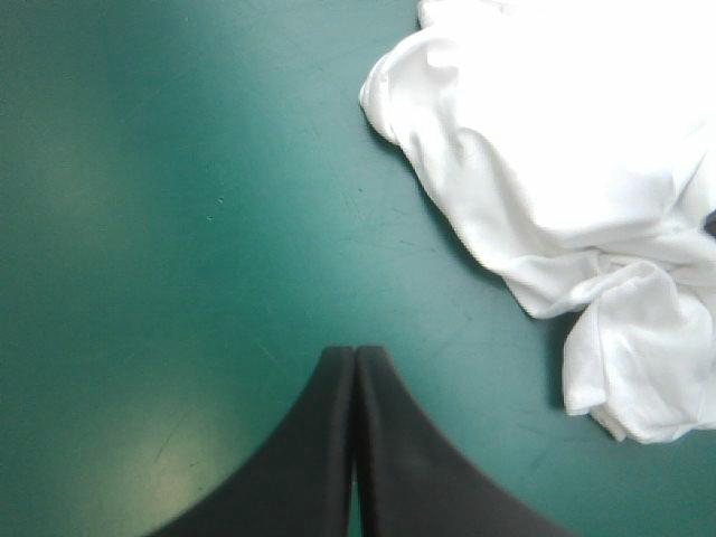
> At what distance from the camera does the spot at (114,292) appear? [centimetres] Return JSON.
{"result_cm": 35.1}
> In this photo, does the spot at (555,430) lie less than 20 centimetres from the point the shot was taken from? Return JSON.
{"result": false}
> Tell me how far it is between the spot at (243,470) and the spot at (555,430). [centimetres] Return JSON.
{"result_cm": 28.4}
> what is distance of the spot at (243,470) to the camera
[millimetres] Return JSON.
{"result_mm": 73}
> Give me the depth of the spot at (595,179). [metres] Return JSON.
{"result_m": 0.300}
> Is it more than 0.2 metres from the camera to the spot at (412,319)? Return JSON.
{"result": true}
